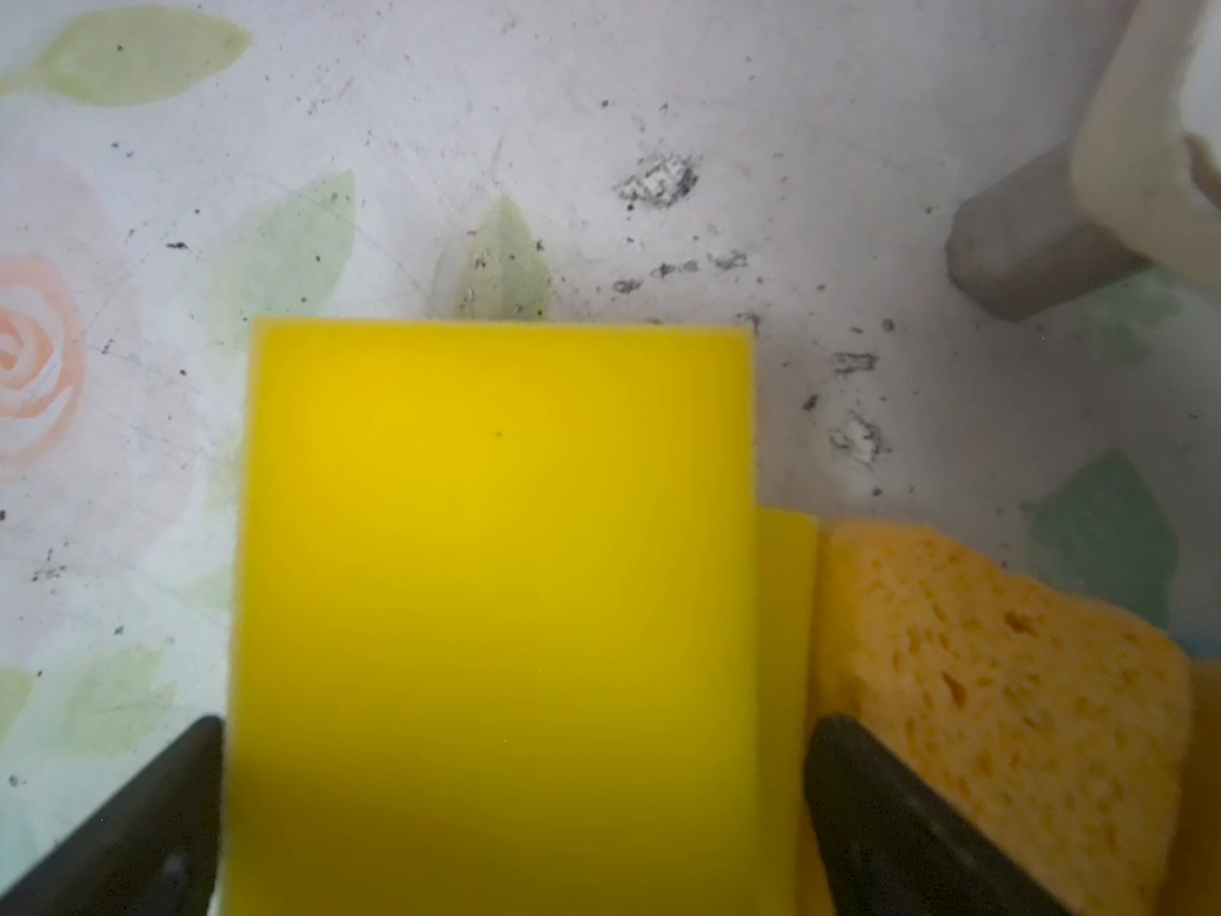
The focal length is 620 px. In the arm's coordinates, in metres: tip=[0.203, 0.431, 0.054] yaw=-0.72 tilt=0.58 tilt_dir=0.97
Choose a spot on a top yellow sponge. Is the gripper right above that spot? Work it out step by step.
Top yellow sponge: pixel (492, 693)
Spot straight below the gripper: (514, 752)
Error right in the image ≈ -0.002 m
Error up in the image ≈ 0.013 m
Image right, in the arm's axes = (cos(yaw), sin(yaw)) = (cos(-0.72), sin(-0.72)) = (0.752, -0.659)
Image up, in the arm's axes = (-sin(yaw), cos(yaw)) = (0.659, 0.752)
Move = error right · image right + error up · image up = -0.002 · (0.752, -0.659) + 0.013 · (0.659, 0.752) = (0.007, 0.011) m
Target = tip + move = (0.203, 0.431) + (0.007, 0.011) = (0.210, 0.442) m
Length of the move = √(0.007² + 0.011²) = 0.013 m
Lined up (within 0.02 m)? 0.013 < 0.02, so yes
